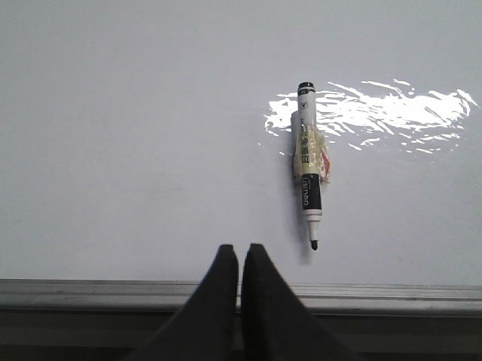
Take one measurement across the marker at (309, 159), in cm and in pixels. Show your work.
Physical size ≈ 13.4 cm
Endpoints: (307, 82), (313, 249)
Size in pixels = √((313 − 307)² + (249 − 82)²) = 167 px
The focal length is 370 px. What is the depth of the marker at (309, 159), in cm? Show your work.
Distance from the camera = focal length × physical size ÷ size in pixels = 370 × 13.4 ÷ 167 = 29.7 cm
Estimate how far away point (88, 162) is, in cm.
31.3
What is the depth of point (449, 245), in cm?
29.2
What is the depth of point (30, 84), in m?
0.339
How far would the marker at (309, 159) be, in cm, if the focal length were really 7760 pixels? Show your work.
Distance from the camera = focal length × physical size ÷ size in pixels = 7760 × 13.4 ÷ 167 = 622.7 cm
